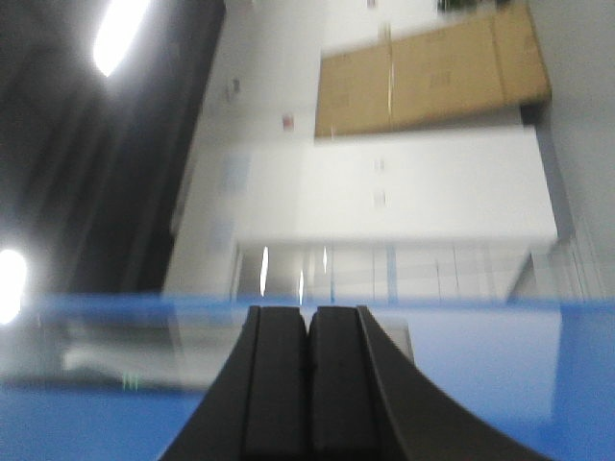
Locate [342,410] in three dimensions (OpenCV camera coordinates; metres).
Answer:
(0.006, 0.035, 0.085)

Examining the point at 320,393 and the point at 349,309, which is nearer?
the point at 320,393

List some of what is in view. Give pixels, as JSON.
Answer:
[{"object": "blue door", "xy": [500, 385]}]

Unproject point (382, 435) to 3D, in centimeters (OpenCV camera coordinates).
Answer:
(1.2, 3.6, 7.8)

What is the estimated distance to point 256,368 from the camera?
3.74 inches

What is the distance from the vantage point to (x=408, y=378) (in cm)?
8.8

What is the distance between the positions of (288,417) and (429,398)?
0.080 feet

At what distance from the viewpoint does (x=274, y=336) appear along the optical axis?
105mm

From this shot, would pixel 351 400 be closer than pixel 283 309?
Yes

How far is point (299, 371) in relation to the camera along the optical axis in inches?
3.73

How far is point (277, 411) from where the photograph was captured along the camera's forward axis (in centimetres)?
8.3

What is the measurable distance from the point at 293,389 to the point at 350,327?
2.5cm

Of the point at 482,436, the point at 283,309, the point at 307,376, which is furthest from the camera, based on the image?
the point at 283,309

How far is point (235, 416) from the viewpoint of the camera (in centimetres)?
8.2

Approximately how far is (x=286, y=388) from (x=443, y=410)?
1.11 inches

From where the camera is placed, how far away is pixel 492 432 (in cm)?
7.4

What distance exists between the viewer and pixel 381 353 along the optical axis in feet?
0.320

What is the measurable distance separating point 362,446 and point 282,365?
24 mm
